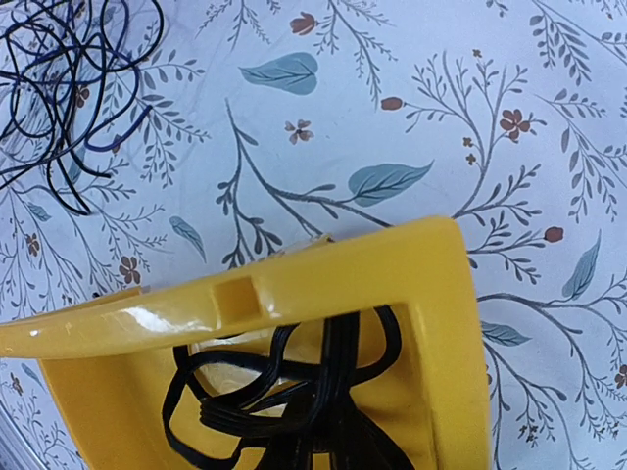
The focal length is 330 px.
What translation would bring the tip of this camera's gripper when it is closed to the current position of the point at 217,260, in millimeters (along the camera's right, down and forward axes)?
(-42, -41, 42)

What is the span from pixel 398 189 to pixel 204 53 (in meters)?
0.105

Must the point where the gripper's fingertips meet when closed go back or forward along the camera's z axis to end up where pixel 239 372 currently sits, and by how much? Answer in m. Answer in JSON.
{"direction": "forward", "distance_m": 0.040}

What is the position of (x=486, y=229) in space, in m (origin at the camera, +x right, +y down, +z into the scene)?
(0.066, -0.001, 0.117)

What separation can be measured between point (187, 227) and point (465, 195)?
4.50 inches

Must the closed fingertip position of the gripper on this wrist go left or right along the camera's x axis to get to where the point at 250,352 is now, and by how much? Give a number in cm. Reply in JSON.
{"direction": "left", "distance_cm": 2.8}

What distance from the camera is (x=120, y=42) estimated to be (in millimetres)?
139

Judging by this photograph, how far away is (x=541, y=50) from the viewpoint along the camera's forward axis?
0.353ft

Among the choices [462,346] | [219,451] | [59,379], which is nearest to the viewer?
[462,346]

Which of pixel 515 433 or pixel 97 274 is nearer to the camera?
pixel 515 433

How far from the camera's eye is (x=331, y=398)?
0.082 metres

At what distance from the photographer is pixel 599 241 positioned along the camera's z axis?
0.355 ft

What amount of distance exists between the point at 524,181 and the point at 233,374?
145 mm

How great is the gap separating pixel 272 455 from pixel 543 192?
130mm

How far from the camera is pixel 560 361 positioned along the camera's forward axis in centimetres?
11.3

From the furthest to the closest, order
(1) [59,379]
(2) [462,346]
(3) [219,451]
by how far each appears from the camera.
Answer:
(3) [219,451], (1) [59,379], (2) [462,346]

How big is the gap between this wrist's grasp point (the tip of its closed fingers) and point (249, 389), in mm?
45

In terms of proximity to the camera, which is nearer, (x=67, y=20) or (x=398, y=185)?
(x=398, y=185)

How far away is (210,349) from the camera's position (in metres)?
0.135

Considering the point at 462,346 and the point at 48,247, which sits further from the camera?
the point at 48,247

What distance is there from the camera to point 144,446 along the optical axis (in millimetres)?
135

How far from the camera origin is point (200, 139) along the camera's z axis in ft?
0.439

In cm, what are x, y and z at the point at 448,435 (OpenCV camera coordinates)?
(2.2, 3.4, 4.6)

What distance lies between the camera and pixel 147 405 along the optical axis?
0.468 feet

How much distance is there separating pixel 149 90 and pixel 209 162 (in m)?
0.052

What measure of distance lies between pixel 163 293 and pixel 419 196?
0.098 metres

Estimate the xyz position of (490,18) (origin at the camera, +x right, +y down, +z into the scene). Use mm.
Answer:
(76, -93, 110)
